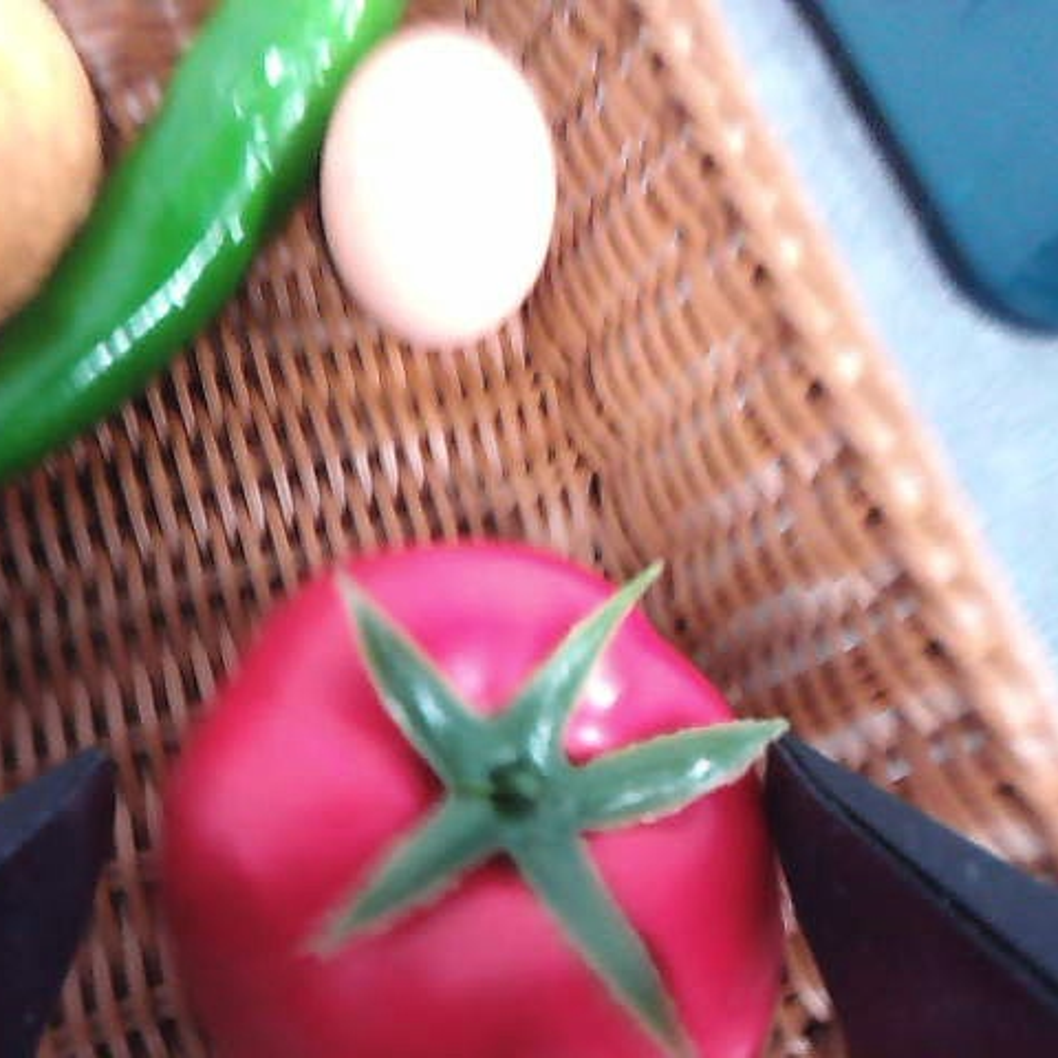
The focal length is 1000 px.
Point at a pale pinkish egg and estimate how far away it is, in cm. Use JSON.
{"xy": [441, 181], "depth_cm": 17.6}
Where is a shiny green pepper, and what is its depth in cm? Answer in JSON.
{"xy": [98, 285], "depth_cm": 18.1}
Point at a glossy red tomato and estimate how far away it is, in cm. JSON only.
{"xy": [472, 816], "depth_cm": 10.9}
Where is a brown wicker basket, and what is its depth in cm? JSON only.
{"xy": [450, 444], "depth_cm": 20.4}
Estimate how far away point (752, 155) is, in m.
0.16
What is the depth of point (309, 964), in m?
0.11
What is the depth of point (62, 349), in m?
0.17
